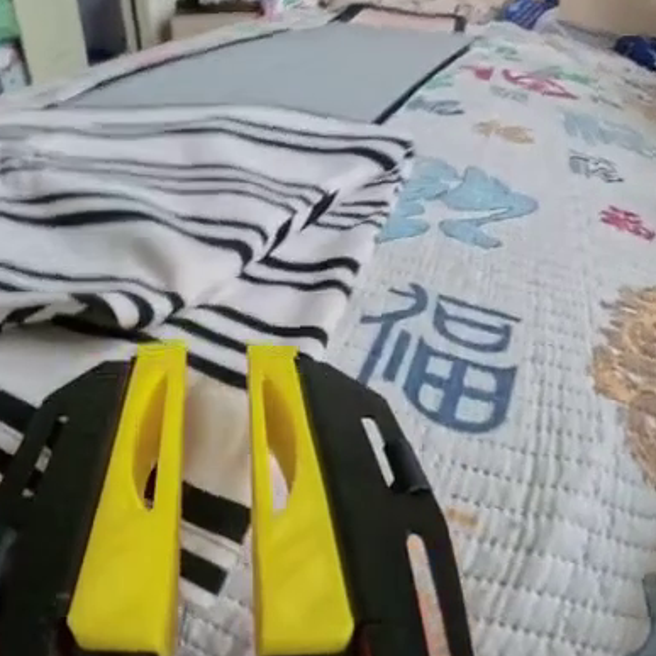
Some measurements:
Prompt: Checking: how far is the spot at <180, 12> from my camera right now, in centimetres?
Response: 233.0cm.

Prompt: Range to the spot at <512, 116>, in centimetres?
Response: 69.1cm.

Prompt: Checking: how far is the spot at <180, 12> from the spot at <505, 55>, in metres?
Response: 1.967m.

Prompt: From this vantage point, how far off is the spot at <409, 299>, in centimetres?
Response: 32.9cm.

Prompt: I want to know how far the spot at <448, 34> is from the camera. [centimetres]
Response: 154.4cm.

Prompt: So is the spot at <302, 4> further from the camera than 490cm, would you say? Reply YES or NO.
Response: NO.

